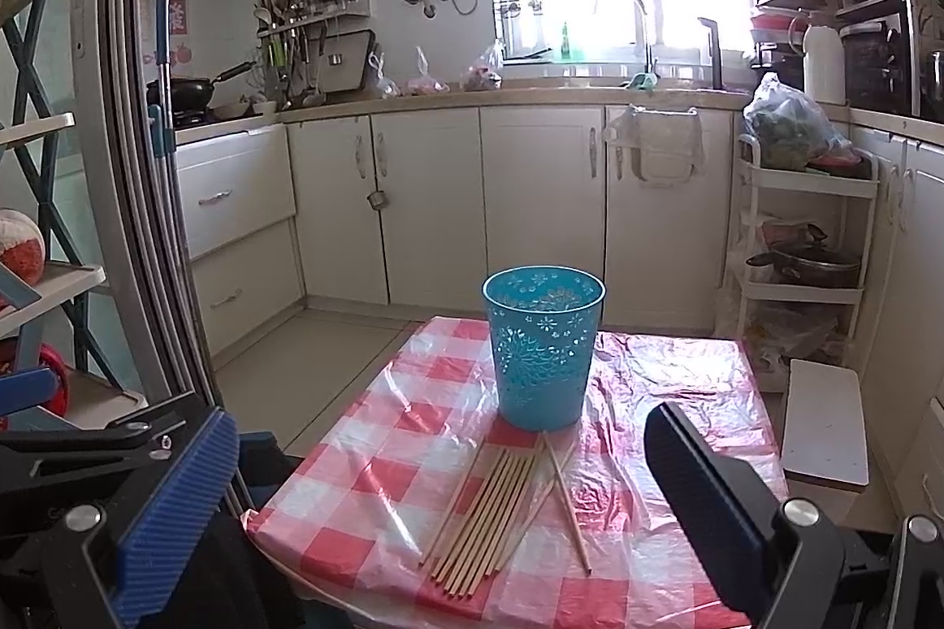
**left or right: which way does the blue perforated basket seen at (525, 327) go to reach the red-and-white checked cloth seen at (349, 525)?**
Left

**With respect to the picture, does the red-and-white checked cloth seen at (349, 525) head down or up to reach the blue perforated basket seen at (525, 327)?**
Up

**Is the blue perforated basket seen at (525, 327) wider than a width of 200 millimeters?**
No

